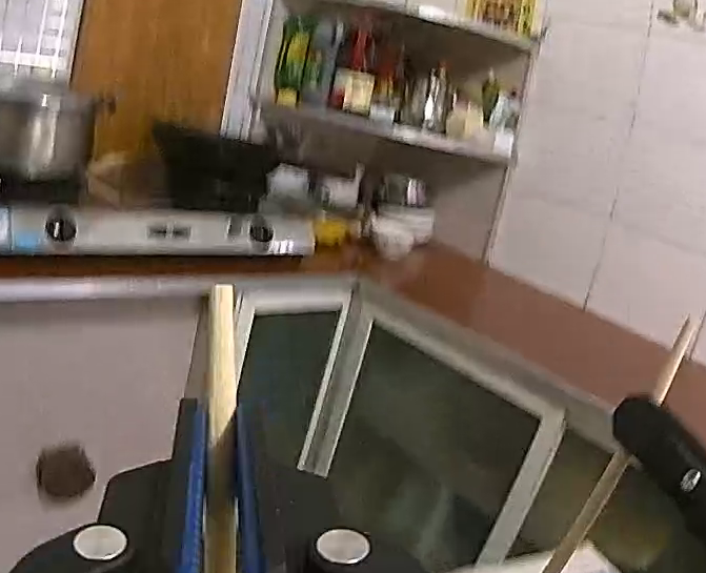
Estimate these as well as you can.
Input: What's the range from the camera to point column 548, row 263, in m?
Output: 1.73
Input: what is distance of point column 398, row 405 to the camera
[m]
Output: 1.38
Input: So how far away from us is point column 335, row 19 in this picture, in m?
Output: 1.70
Input: From the camera, how far is point column 233, row 22, in m?
Output: 1.61
Input: Say the depth of point column 577, row 375. [m]
Output: 1.14
Input: Is the camera more than 0.7 meters away from point column 489, row 319?
Output: yes
Input: What's the camera depth reading for point column 657, row 314, in m?
Output: 1.52
